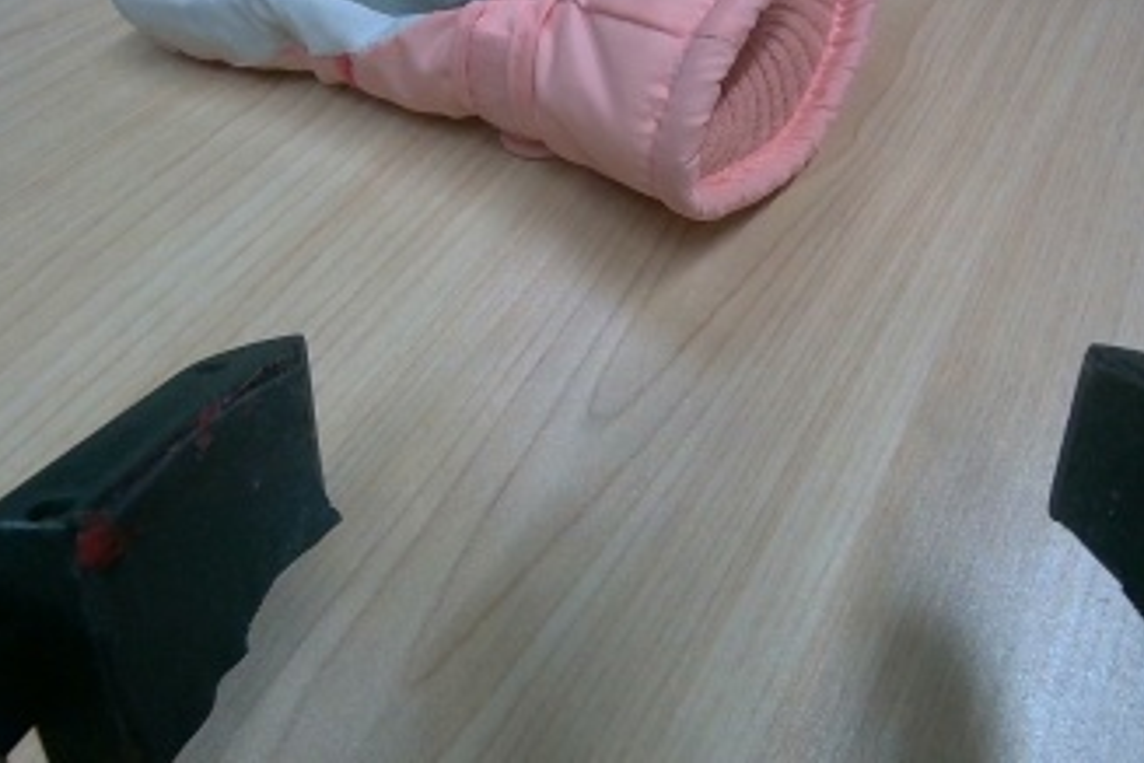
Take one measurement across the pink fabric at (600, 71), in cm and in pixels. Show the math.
Actual size: about 12.8 cm
Edges: (316, 71), (851, 71)
Apparent size = 851 - 316 = 535 px
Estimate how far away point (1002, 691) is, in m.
0.103
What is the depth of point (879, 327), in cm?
14.1
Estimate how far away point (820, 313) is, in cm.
14.4
